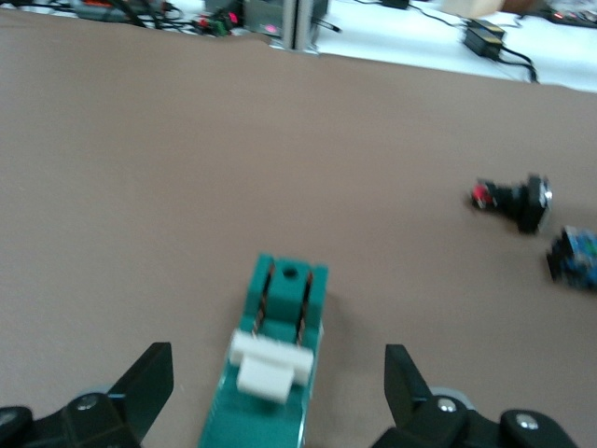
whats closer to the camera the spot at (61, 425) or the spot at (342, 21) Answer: the spot at (61, 425)
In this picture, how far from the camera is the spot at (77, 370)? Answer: 194 mm
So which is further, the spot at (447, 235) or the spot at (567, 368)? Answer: the spot at (447, 235)
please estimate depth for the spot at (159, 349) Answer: 141 mm
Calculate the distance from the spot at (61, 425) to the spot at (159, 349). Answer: 43 mm
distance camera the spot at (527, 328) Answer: 244 mm
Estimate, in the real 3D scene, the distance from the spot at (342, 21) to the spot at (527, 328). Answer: 833 mm
